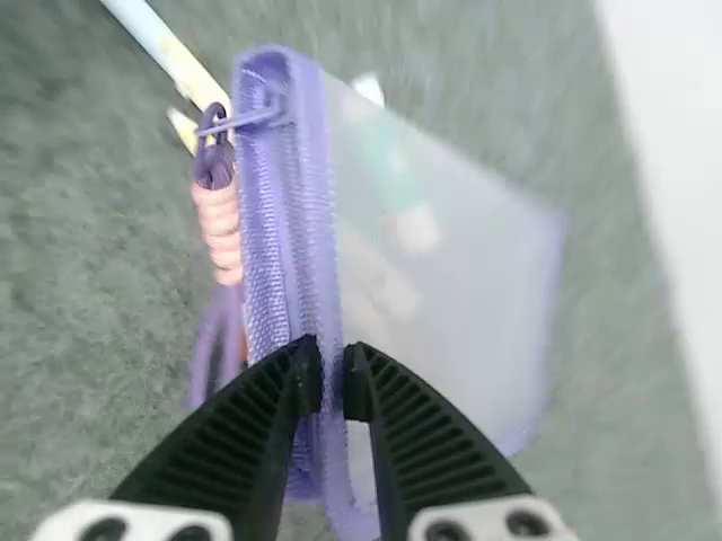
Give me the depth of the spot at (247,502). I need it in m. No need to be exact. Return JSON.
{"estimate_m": 0.08}

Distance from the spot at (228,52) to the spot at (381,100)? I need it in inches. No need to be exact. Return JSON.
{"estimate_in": 3}

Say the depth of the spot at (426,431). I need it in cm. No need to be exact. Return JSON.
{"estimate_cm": 10}

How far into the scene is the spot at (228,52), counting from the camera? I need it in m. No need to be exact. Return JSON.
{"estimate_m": 0.22}

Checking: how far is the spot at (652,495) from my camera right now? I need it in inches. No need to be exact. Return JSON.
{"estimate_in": 15}

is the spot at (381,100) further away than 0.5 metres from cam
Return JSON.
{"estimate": false}

